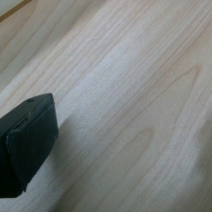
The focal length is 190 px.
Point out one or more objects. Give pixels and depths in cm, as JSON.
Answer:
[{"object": "desk", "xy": [148, 79], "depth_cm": 10.8}]

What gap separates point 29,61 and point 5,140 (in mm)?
75

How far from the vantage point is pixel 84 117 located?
10.3 cm

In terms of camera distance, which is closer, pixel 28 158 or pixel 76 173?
pixel 28 158

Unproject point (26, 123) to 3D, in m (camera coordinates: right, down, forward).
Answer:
(-0.026, 0.006, 0.068)

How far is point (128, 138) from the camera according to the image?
3.79 inches

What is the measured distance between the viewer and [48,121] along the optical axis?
83mm

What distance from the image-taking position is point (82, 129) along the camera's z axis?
101 millimetres

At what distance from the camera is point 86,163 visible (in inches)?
3.69

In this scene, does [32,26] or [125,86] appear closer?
[125,86]

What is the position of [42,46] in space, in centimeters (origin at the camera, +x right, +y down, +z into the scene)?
(-3.9, -3.8, 12.5)

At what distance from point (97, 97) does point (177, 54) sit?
0.056 meters

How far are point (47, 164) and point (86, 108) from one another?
1.31 inches

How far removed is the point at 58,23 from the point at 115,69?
5.4 centimetres

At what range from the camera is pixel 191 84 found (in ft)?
0.343

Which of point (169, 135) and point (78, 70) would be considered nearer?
point (169, 135)

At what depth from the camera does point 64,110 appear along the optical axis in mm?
106

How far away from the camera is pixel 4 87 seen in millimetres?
115
